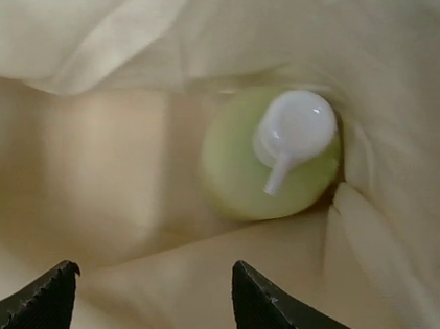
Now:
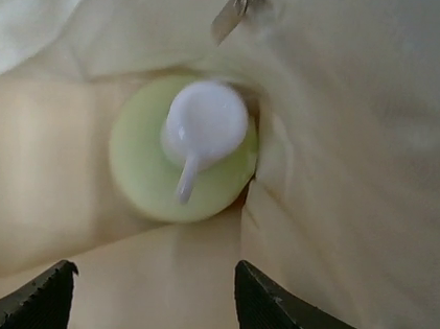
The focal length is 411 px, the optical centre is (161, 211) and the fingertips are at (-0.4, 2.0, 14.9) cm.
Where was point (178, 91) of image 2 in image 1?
[273, 97]
